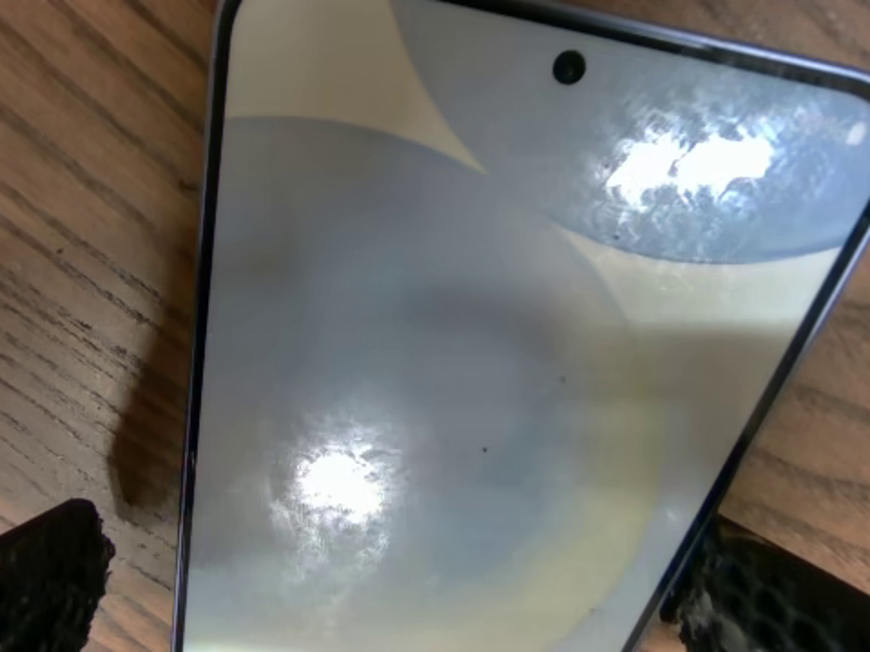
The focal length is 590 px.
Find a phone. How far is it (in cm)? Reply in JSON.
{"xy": [546, 200], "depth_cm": 7.2}
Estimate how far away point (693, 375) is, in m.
0.080
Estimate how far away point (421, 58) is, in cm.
6.8
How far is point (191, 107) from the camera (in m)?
0.074
